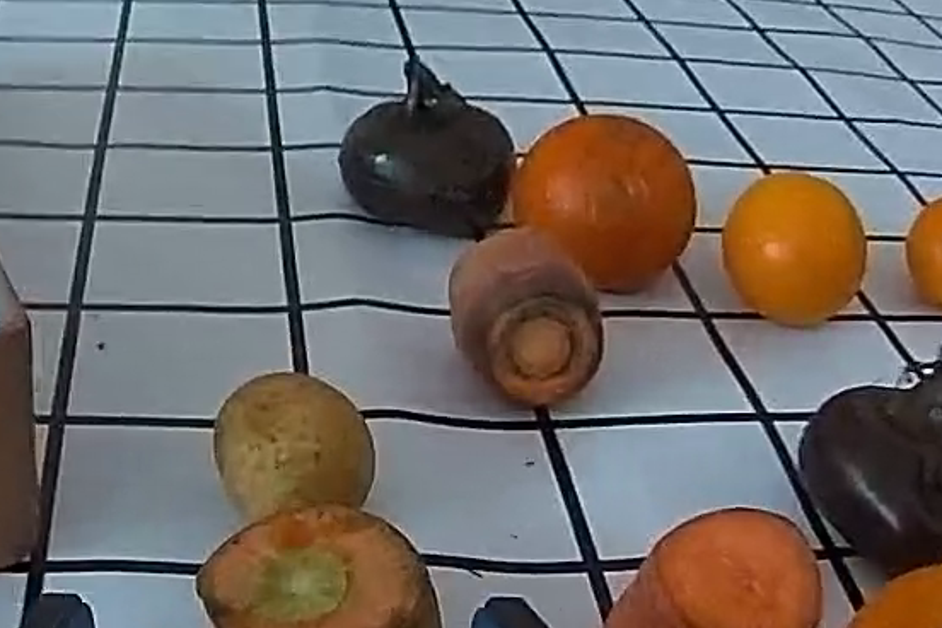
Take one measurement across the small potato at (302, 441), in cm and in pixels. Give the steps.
Physical size: about 2.6 cm
Endpoints: (214, 452), (370, 433)
Apparent size = sqrt((370 - 214)^2 + (452 - 433)^2) = 157 px
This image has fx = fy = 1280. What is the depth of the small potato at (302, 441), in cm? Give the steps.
Depth = focal length * physical size / apparent size = 1280 * 2.6 / 157 = 21.2 cm
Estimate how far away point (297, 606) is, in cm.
17.1
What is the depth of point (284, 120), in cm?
36.1
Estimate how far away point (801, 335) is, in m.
0.28
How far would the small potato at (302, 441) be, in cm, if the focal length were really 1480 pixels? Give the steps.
Depth = focal length * physical size / apparent size = 1480 * 2.6 / 157 = 24.5 cm
